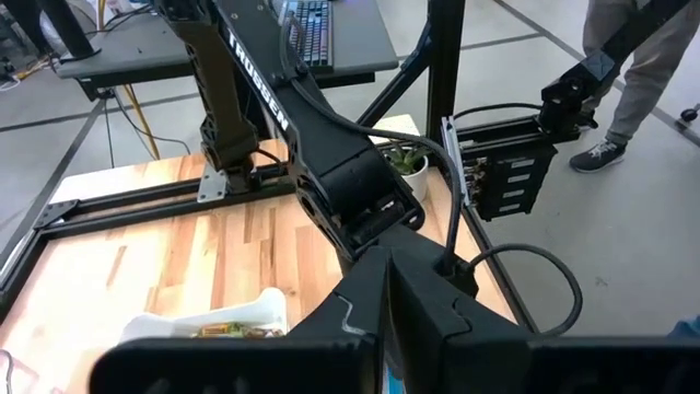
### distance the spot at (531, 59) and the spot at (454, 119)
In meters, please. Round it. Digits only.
2.4

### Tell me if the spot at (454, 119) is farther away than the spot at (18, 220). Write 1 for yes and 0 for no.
0

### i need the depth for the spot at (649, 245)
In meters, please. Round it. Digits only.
1.4

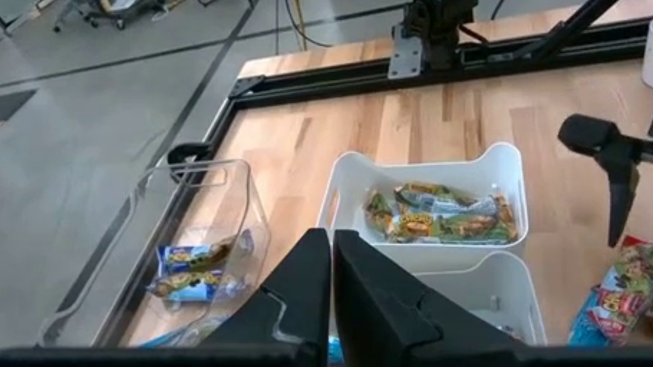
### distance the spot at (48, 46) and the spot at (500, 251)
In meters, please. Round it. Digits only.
5.1

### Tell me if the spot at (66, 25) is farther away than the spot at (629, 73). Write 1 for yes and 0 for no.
1

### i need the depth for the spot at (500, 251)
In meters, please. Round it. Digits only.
0.4

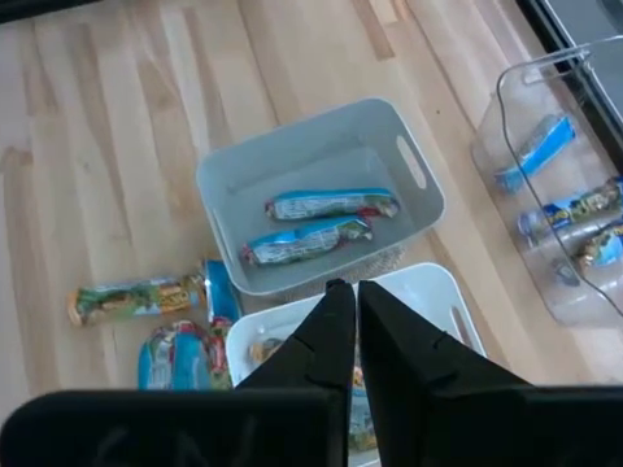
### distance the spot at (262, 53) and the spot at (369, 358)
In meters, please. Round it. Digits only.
0.5

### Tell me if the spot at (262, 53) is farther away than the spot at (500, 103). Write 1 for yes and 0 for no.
1

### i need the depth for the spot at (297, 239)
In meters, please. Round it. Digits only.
0.4

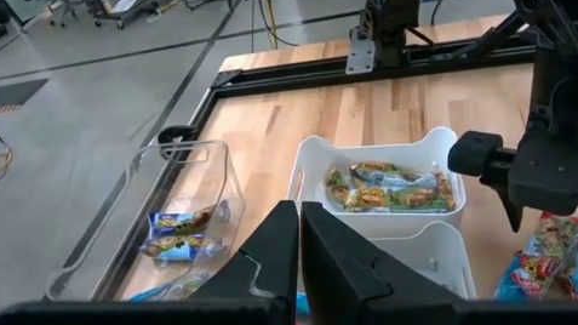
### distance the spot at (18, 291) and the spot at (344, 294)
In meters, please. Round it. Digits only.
2.2

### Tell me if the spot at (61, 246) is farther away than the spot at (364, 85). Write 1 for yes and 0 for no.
1

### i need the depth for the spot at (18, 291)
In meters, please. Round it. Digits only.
1.8

